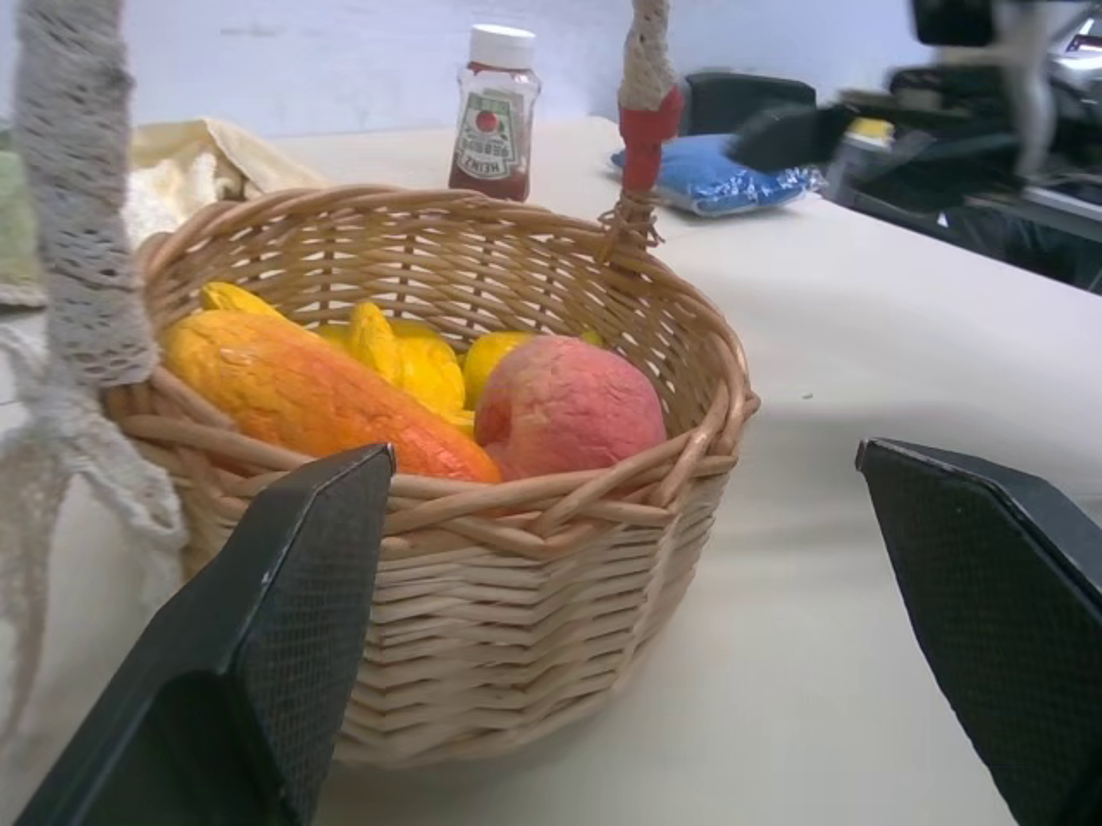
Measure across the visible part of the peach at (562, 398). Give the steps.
Actual size ~ 5.9 cm
Endpoints: (473, 410), (652, 388)
Size in pixels = sqrt((652 - 473)**2 + (410 - 388)**2) = 180 px
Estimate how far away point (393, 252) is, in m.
0.294
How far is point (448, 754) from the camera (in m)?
0.177
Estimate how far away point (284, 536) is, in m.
0.068
